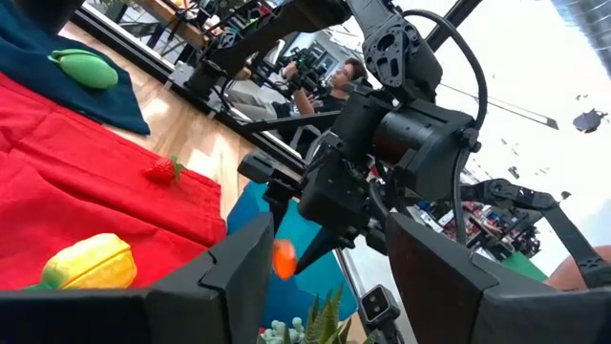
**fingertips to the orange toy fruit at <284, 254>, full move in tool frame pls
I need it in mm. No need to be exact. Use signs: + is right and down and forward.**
-35, 143, 194

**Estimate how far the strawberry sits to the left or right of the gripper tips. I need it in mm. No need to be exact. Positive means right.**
-193

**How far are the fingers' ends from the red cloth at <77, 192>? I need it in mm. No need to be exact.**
286

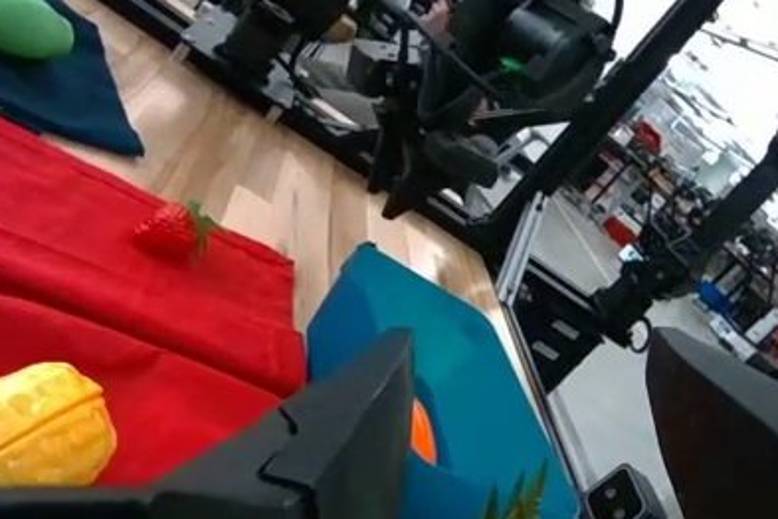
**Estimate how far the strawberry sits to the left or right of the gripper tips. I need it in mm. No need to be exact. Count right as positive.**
-198

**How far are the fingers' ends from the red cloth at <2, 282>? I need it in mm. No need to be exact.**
285

